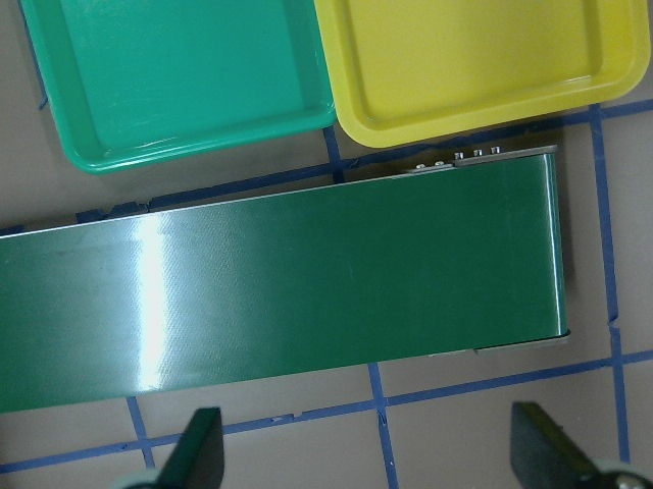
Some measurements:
Q1. If the camera had to face away from the green tray at (x=159, y=80), which way would it rotate, right or left?
A1. right

Q2. From which side should air be blown at the green tray at (x=159, y=80) to move it away from the photo's middle, right or left?
A2. right

